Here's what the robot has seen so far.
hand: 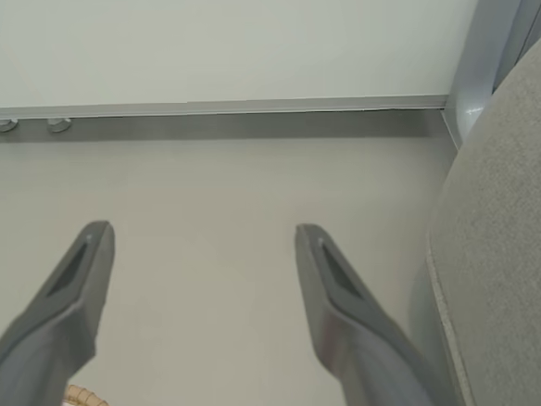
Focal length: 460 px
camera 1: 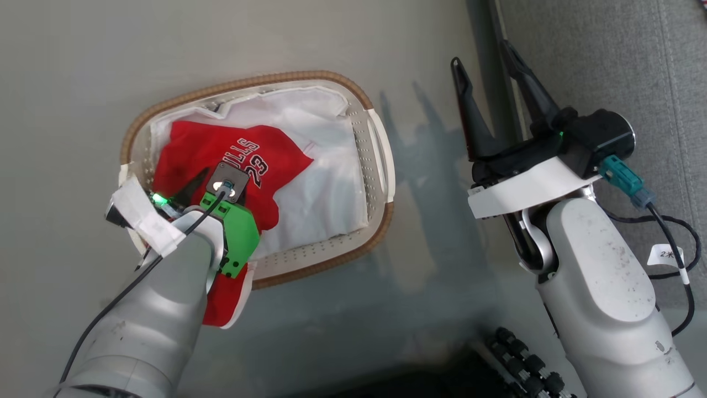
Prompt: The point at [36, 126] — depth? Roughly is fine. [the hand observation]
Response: 70 cm

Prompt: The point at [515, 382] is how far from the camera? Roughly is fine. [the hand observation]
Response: 26 cm

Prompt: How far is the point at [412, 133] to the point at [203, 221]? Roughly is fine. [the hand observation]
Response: 32 cm

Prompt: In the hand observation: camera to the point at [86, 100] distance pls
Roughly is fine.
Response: 60 cm

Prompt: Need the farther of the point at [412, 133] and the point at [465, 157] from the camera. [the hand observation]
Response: The point at [412, 133]

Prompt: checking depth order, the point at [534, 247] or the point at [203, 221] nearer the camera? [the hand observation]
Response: The point at [534, 247]

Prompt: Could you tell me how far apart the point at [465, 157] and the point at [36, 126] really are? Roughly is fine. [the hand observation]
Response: 64 cm

